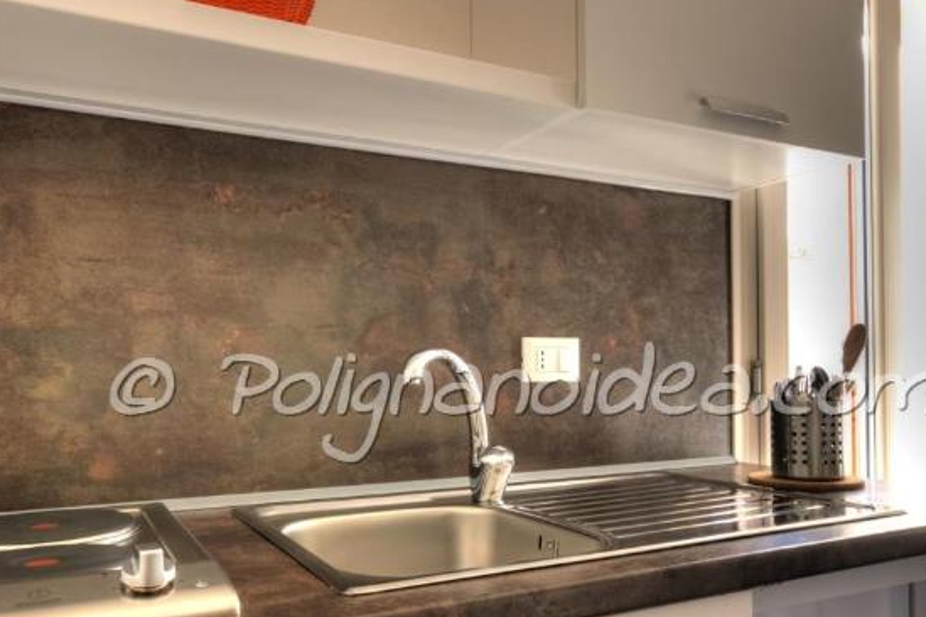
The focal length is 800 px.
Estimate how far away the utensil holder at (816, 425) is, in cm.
152.7
